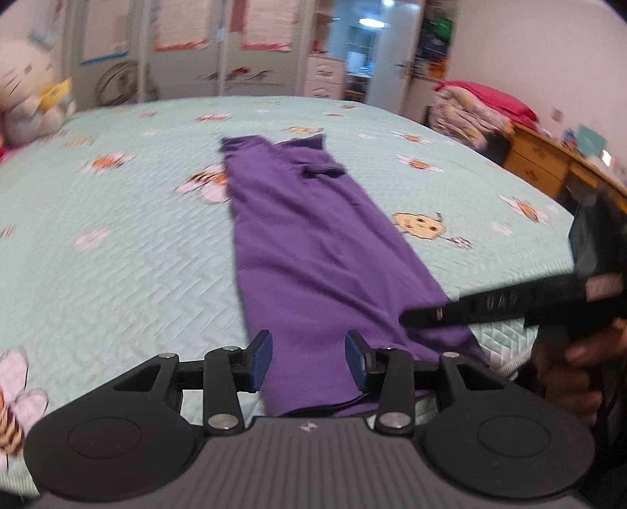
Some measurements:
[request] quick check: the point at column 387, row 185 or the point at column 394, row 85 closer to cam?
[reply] the point at column 387, row 185
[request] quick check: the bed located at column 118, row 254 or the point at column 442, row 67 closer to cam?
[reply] the bed located at column 118, row 254
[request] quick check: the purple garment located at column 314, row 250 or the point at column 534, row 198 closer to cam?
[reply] the purple garment located at column 314, row 250
